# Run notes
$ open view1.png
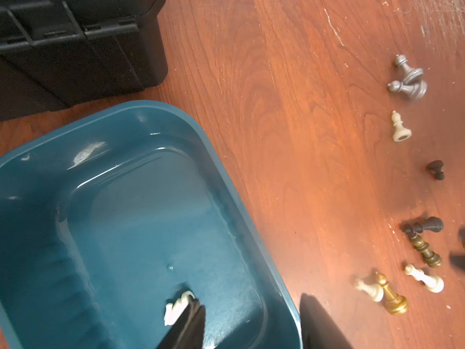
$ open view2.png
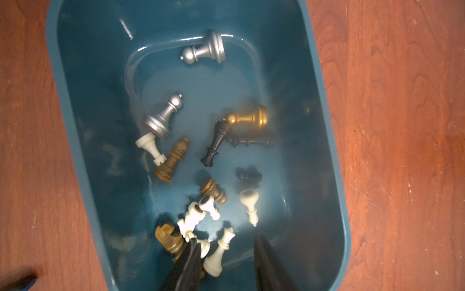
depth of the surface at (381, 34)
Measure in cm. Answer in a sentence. The camera sees the surface at (381, 34) at a depth of 20.6 centimetres.
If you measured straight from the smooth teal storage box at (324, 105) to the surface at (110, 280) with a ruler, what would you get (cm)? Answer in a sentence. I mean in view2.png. The segment joining the smooth teal storage box at (324, 105) and the surface at (110, 280) has a length of 17.4 centimetres.
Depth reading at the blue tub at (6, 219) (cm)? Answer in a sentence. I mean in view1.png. The distance between the lens and the blue tub at (6, 219) is 17.1 centimetres.
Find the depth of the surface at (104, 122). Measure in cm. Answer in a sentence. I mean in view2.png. The camera is separated from the surface at (104, 122) by 11.9 centimetres.
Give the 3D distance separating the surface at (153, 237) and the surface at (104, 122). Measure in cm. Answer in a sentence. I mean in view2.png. The distance from the surface at (153, 237) to the surface at (104, 122) is 10.1 centimetres.
